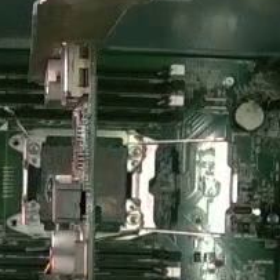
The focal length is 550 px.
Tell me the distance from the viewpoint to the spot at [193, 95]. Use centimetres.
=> The z-distance from the camera to the spot at [193, 95] is 39.5 centimeters.
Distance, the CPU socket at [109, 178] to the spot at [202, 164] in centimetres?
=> The CPU socket at [109, 178] and the spot at [202, 164] are 6.5 centimeters apart.
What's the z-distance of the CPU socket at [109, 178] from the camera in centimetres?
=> The CPU socket at [109, 178] is at a depth of 37.7 centimeters.
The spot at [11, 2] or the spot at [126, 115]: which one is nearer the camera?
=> Looking at the spot at [11, 2] and the spot at [126, 115], what sits nearer the lens is the spot at [11, 2].
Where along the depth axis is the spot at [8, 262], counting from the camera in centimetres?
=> By my estimate, the spot at [8, 262] is 35.9 centimeters from the camera.
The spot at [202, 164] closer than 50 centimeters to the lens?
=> yes
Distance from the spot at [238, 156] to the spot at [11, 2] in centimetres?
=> The 3D distance between the spot at [11, 2] and the spot at [238, 156] comes to 19.8 centimeters.
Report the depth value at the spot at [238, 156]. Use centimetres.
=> The spot at [238, 156] lies at roughly 39.6 centimeters from the camera.
